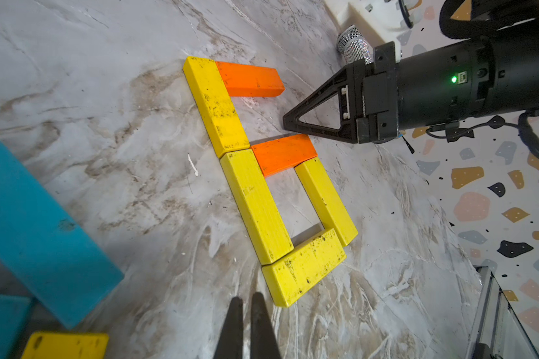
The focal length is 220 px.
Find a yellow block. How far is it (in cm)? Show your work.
Location: (218, 113)
Endpoints: (195, 57), (233, 150)
Apparent size = √((233 - 195)² + (150 - 57)²) = 100 px
True size ≈ 8.9 cm
Depth = focal length × true size / apparent size = 220 × 8.9 / 100 = 19.6 cm
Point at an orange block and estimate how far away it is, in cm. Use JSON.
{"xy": [248, 81], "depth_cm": 22.6}
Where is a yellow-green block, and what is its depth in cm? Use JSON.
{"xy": [334, 216], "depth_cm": 22.2}
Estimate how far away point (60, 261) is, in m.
0.102
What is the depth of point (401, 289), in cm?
26.7
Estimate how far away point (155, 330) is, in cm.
12.4
